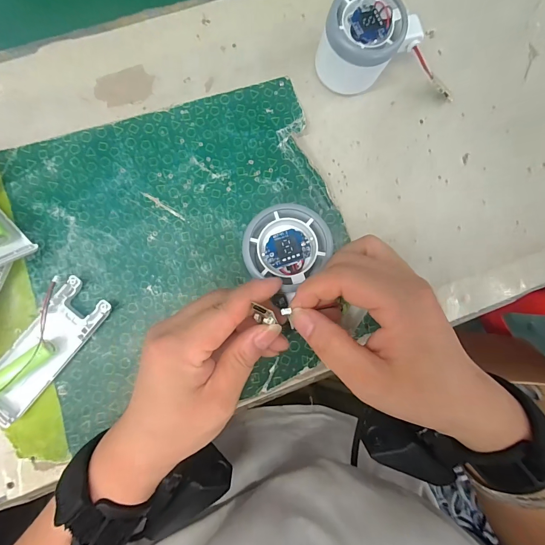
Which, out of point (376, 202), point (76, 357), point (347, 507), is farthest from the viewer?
point (376, 202)

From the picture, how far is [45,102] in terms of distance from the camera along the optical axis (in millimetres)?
244

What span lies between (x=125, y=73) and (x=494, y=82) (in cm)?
33.4

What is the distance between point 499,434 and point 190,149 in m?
0.273

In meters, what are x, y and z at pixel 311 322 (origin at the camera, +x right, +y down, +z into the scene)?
(0.020, 0.026, 0.170)

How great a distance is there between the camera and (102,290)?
24.1 centimetres

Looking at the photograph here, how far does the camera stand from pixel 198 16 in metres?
0.262

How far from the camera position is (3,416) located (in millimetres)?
217

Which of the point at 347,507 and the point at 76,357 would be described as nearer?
the point at 347,507

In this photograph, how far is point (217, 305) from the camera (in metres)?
0.171

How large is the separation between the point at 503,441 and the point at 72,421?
27.1 cm

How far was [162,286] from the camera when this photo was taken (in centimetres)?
24.5

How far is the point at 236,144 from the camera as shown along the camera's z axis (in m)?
0.258

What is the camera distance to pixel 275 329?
178mm

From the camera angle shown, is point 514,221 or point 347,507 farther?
point 514,221

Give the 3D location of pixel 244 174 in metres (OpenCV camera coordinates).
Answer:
(-0.024, -0.083, 0.257)

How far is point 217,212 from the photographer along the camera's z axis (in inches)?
9.99

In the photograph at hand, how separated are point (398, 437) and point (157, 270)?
203 millimetres

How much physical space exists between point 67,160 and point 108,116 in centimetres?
4.9

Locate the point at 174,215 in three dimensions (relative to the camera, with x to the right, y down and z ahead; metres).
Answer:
(-0.080, -0.047, 0.249)

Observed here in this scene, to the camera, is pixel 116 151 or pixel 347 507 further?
pixel 116 151

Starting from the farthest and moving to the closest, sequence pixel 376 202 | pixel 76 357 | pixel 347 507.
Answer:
1. pixel 376 202
2. pixel 76 357
3. pixel 347 507

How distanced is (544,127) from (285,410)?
1.181 ft
